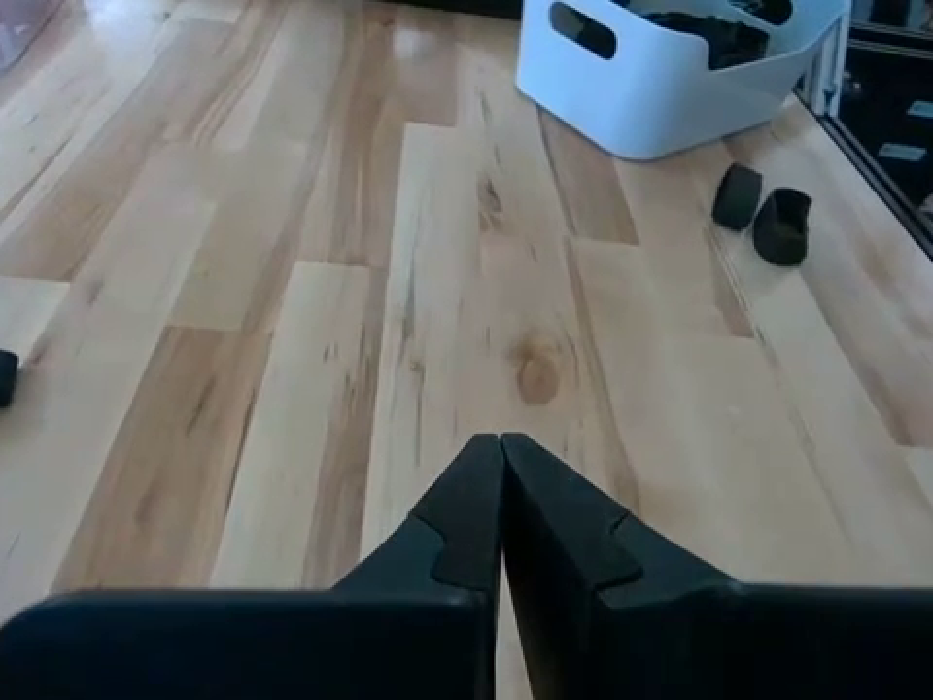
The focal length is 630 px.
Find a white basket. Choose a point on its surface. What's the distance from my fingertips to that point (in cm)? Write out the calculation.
Where the fingertips would meet: at (505, 465), depth ≈ 11.0 cm
White basket: at (648, 104), depth ≈ 36.7 cm
Ahead = object depth - fingertip depth = 36.7 - 11.0 = 25.7 cm
Right of the fingertips ≈ 10.8 cm
Down from the fingertips ≈ -16.6 cm
Total distance = √(ahead² + right² + down²) = √(25.7² + 10.8² + (-16.6)²) = 32.4 cm
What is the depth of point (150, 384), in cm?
23.4
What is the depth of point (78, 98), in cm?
36.0
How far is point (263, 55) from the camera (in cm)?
42.9
